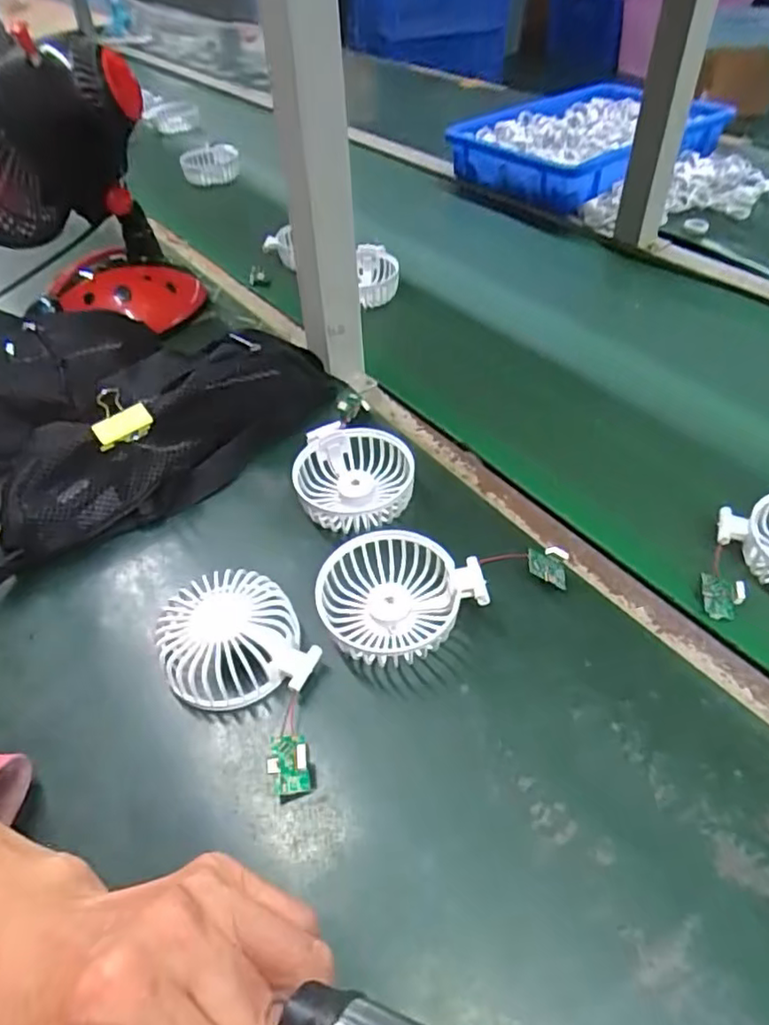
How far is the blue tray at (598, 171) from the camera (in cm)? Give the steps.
Edge pixels: (461, 180), (732, 109)
Physical span ≈ 40.4 cm
Apparent span = √((732 - 461)² + (180 - 109)²) = 280 px
Focal length ≈ 640 px
Distance from the camera = focal length × physical span / apparent span = 640 × 40.4 / 280 = 92.3 cm
